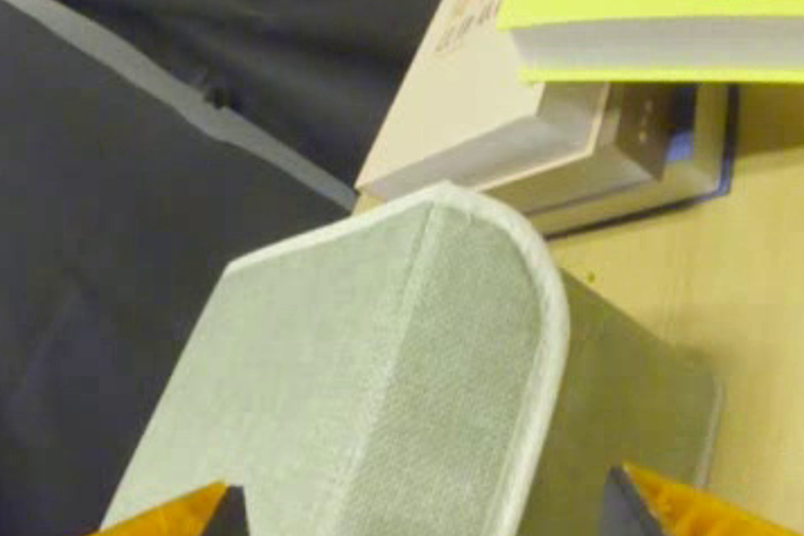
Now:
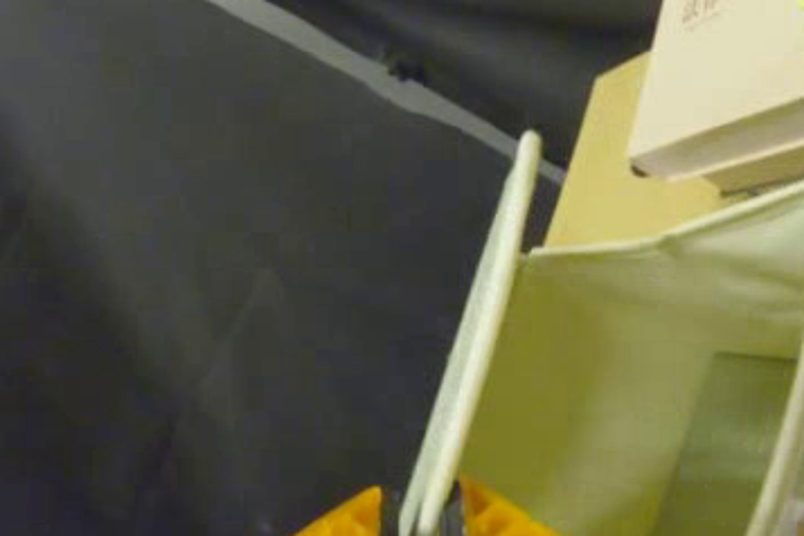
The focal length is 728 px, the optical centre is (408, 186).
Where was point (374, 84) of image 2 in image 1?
[184, 109]
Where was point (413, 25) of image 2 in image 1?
[227, 52]
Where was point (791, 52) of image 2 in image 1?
[504, 82]
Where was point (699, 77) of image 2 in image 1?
[435, 107]
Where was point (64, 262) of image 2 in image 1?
out of view
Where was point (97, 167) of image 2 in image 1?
out of view
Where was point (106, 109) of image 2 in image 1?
out of view
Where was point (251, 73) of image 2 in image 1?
[65, 89]
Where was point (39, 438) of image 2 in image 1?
out of view
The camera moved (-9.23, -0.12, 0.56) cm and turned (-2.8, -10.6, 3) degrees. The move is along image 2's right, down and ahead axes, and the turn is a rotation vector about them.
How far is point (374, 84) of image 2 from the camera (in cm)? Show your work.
Same point in image 1: (184, 109)
Lens distortion: too large to triangulate
Depth: about 104.7 cm
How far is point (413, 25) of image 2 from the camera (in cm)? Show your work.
Same point in image 1: (227, 52)
Lens distortion: too large to triangulate
Depth: about 93.9 cm
